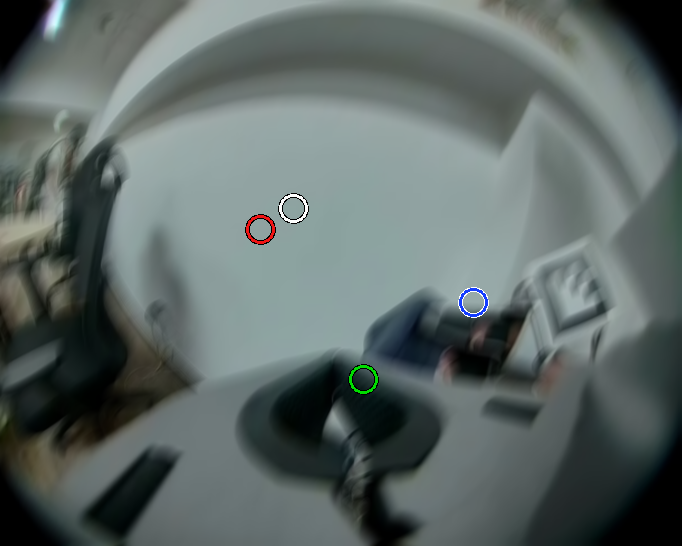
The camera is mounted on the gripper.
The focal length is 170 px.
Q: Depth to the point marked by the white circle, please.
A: 37.7 centimeters
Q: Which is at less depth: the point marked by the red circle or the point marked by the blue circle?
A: The point marked by the blue circle
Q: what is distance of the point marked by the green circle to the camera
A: 7.7 centimeters
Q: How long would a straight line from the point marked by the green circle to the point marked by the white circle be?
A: 38.7 centimeters
